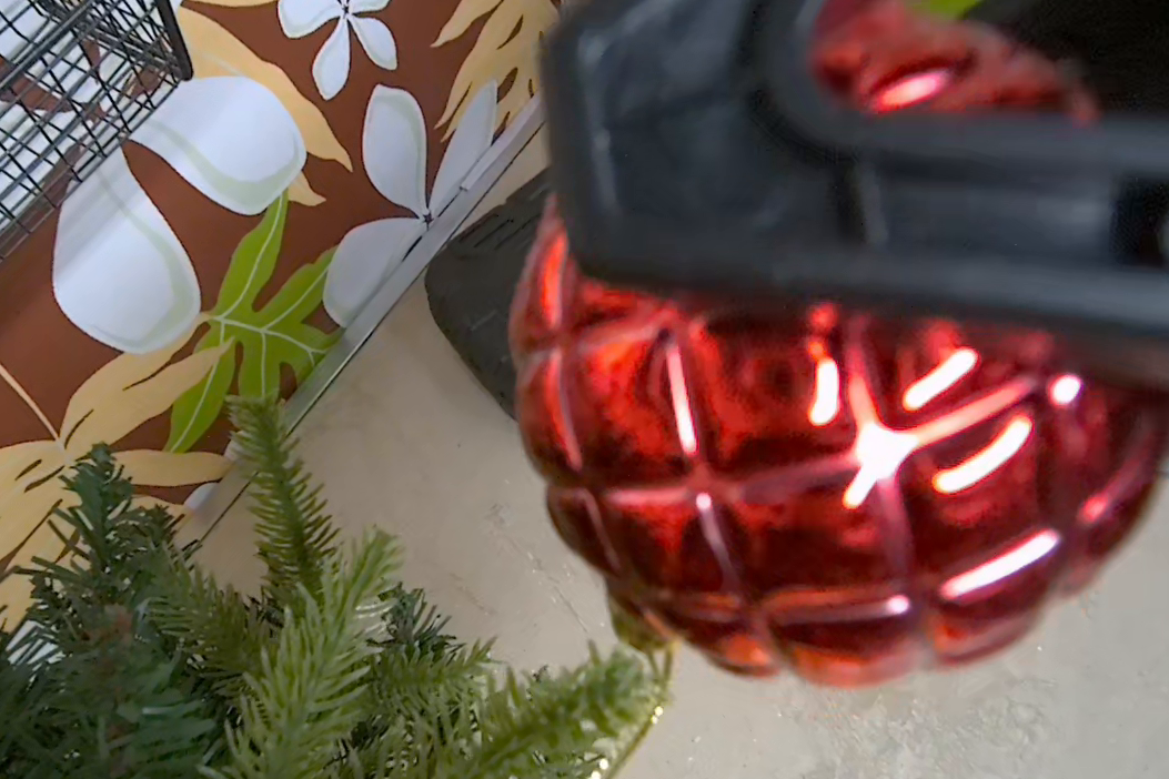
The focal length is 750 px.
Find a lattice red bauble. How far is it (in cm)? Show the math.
Position in the image: (839, 485)
Opposite edges: (519, 410), (1106, 556)
Apparent span = sqrt((1106 - 519)^2 + (556 - 410)^2) = 605 px
Actual span: about 4.4 cm
Depth = focal length * actual span / apparent span = 750 * 4.4 / 605 = 5.5 cm
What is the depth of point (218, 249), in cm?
49.8
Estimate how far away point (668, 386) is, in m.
0.053
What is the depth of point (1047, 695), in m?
0.371
